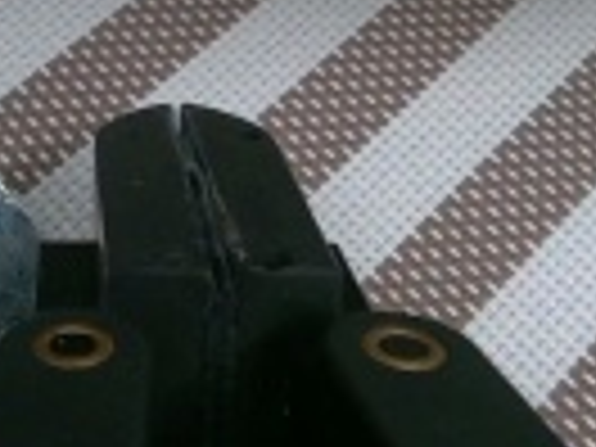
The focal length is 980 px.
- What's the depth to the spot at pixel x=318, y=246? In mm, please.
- 81 mm
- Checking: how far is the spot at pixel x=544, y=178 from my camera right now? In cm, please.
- 13.0 cm
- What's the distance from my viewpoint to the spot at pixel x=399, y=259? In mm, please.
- 121 mm
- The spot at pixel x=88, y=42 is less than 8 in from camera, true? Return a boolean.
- true
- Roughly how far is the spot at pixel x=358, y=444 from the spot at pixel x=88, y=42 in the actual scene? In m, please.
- 0.071 m
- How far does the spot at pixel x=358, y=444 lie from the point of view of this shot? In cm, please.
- 6.8 cm
